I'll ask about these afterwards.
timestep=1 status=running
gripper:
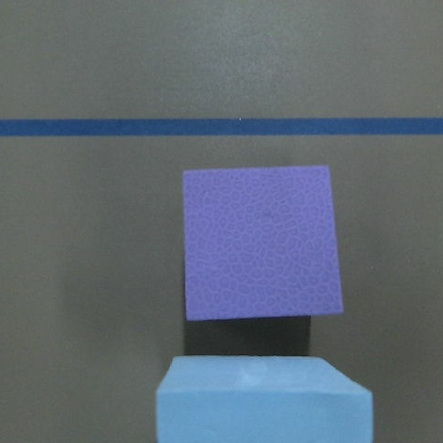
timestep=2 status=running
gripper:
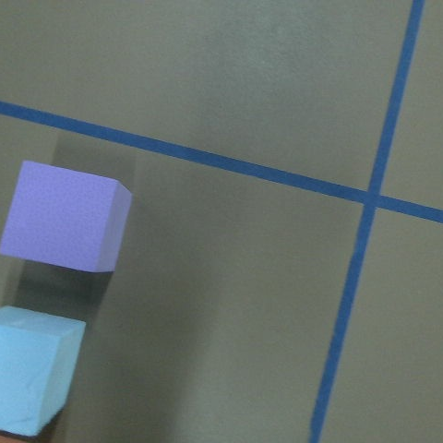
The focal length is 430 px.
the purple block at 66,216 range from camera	0.265 m
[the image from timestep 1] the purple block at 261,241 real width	0.060 m
